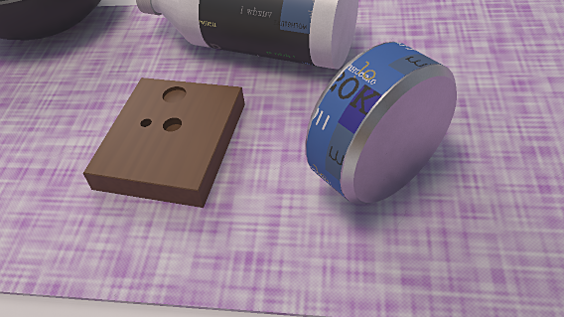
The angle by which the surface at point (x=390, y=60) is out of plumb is 85°.
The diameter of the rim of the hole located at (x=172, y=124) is 13 mm.
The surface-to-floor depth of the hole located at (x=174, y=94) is 3 mm.
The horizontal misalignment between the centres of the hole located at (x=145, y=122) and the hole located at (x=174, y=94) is 30 mm.
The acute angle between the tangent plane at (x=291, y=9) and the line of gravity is 42°.
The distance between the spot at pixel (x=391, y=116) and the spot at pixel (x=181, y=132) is 141 mm.
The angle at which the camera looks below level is 49°.
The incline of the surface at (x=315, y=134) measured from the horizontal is 68°.
